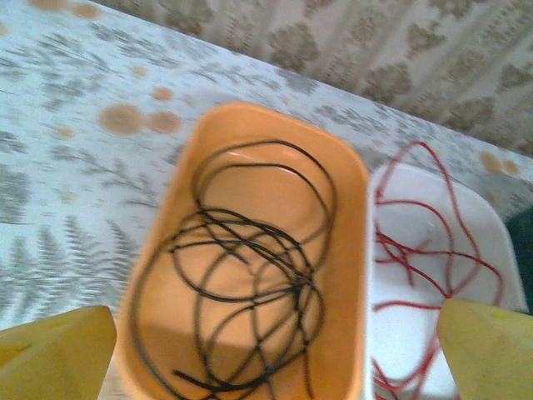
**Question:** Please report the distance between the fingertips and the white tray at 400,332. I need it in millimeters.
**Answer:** About 263 millimetres.

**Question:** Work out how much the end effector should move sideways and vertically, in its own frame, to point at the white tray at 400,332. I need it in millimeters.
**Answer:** Right 123 millimetres, then down 175 millimetres.

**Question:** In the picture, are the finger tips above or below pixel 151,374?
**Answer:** Above.

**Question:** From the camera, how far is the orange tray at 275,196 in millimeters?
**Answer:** About 330 millimetres.

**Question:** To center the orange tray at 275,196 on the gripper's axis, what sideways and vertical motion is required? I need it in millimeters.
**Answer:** Right 3 millimetres, then down 68 millimetres.

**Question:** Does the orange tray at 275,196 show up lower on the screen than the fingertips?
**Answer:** No.

